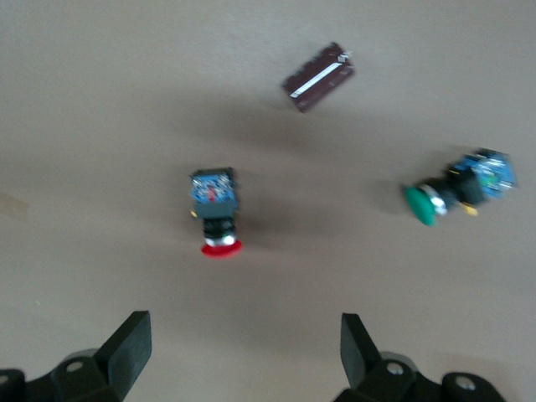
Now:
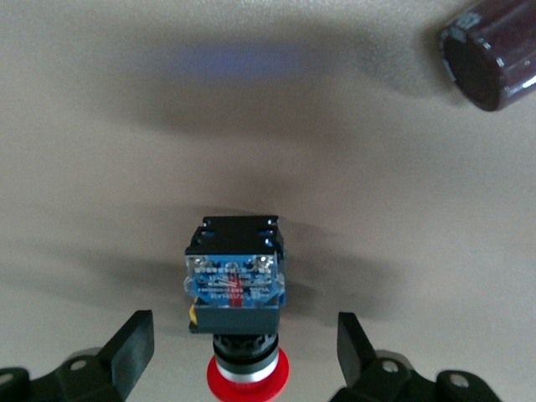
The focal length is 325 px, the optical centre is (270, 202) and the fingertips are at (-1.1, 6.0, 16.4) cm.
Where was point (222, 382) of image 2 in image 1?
[208, 249]
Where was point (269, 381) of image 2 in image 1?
[231, 248]
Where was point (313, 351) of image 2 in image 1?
[261, 242]
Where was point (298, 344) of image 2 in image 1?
[252, 239]
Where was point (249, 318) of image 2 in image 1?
[217, 208]
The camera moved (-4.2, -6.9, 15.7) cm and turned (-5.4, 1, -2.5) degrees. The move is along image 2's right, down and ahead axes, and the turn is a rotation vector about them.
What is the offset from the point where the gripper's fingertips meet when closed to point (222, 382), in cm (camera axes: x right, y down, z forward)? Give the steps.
Same point in image 1: (208, 249)
Lens distortion: small
With the camera's turn undone = (208, 249) rotated by (5.4, -1, 2.5) degrees = (201, 215)
Parallax in y = 215 - 382 = -167 px
Pixels from centre = 215 - 202 = 13 px
Depth = (focal length · move down - pixels from centre · move ahead) / parallax = (325 · (-6.9) - 13 · 15.7) / (-167) = (-2242.5 - 204.1) / (-167) = -2446.6 / (-167) = 14.7 cm
Right of the camera = (x - centre x) · depth / focal length = (222 - 270) · 14.7 / 325 = -2.2 cm
Down from the camera = (y - centre y) · depth / focal length = (382 - 202) · 14.7 / 325 = 8.1 cm
From the fingertips = (right, down, depth) - fingertips = (-2.2, 8.1, 14.7) - (-1.1, 6.0, 16.4) = (-1.1, 2.1, -1.7) cm
Would closing now pinch that exact spot? no
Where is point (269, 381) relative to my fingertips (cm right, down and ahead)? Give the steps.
Same point in image 1: (231, 248)
Lens distortion: small
With the camera's turn undone = (231, 248) rotated by (5.4, -1, 2.5) degrees = (224, 215)
Parallax in y = 215 - 381 = -166 px
Pixels from centre = 215 - 202 = 13 px
Depth = (focal length · move down - pixels from centre · move ahead) / parallax = (325 · (-6.9) - 13 · 15.7) / (-166) = (-2242.5 - 204.1) / (-166) = -2446.6 / (-166) = 14.7 cm
Right of the camera = (x - centre x) · depth / focal length = (269 - 270) · 14.7 / 325 = 0.0 cm
Down from the camera = (y - centre y) · depth / focal length = (381 - 202) · 14.7 / 325 = 8.1 cm
From the fingertips = (right, down, depth) - fingertips = (0.0, 8.1, 14.7) - (-1.1, 6.0, 16.4) = (1.1, 2.1, -1.7) cm
Would closing now pinch that exact spot? no
